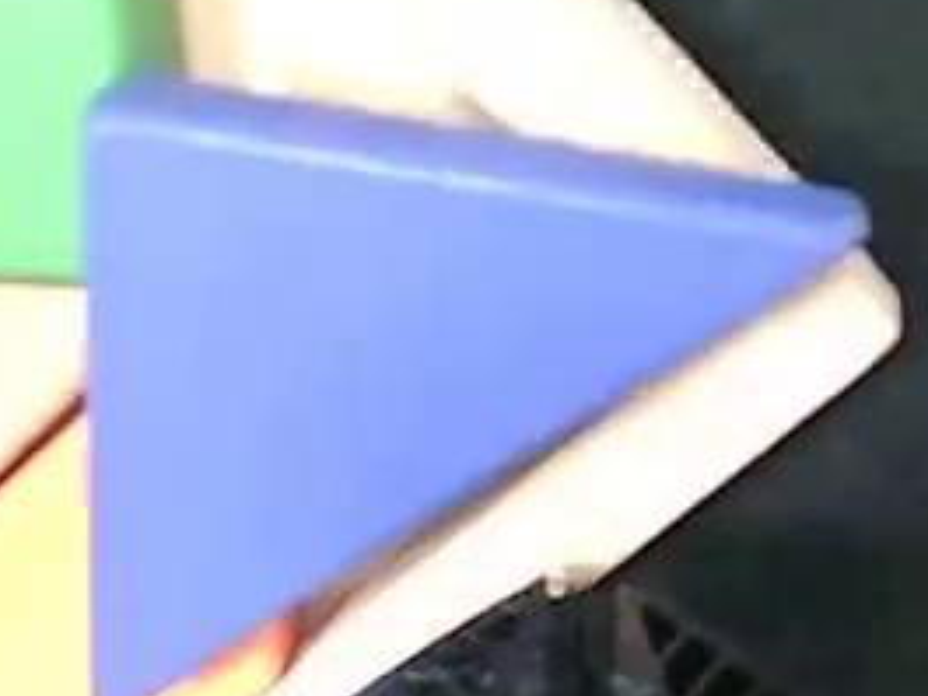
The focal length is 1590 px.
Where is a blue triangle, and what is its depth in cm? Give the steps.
Pixel: (358, 313)
Edge pixels: (251, 96), (493, 481)
Size in pixels = √((493 − 251)² + (481 − 96)²) = 455 px
Actual size ≈ 3.2 cm
Distance from the camera = focal length × actual size / size in pixels = 1590 × 3.2 / 455 = 11.2 cm
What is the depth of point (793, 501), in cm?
12.8
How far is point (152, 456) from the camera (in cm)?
11.7
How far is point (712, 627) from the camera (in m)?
0.133
